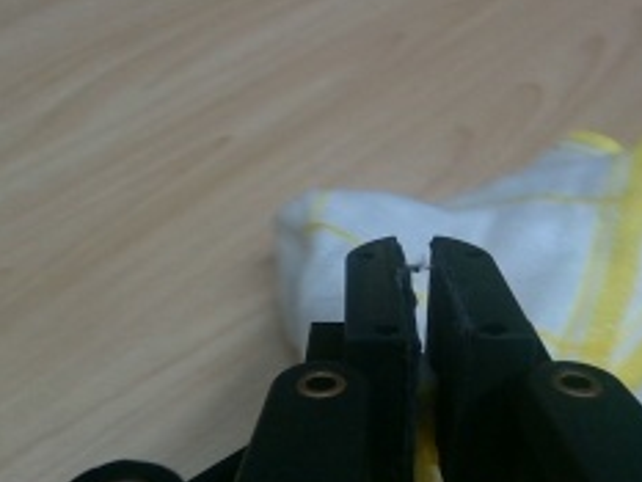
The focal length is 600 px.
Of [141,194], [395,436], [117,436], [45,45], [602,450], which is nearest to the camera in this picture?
[602,450]

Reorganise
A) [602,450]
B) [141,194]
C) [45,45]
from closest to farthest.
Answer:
1. [602,450]
2. [141,194]
3. [45,45]

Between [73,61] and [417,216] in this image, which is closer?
[417,216]

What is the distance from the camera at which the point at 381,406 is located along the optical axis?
8.0 centimetres

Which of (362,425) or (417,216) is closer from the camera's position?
(362,425)

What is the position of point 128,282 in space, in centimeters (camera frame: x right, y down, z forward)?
(-6.3, 1.4, 20.0)

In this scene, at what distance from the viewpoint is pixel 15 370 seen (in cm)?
18.3

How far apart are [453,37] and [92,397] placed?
8.34 inches

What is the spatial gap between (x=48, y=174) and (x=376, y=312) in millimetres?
183

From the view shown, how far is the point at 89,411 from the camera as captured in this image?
174 millimetres

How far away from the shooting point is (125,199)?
0.222 metres

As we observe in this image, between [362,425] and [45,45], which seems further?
[45,45]

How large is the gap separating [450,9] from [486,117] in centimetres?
7.4

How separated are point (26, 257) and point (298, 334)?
104mm

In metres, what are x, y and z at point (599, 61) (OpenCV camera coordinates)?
(0.123, -0.079, 0.260)

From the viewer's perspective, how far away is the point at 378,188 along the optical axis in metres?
0.221

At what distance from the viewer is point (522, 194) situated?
180 mm

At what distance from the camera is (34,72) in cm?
26.5

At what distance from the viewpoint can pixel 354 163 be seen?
0.748 ft

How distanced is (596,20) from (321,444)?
0.923 ft

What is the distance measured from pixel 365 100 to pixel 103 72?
11.3cm

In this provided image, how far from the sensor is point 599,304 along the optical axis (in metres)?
0.155

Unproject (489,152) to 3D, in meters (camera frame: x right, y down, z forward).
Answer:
(0.065, -0.034, 0.230)
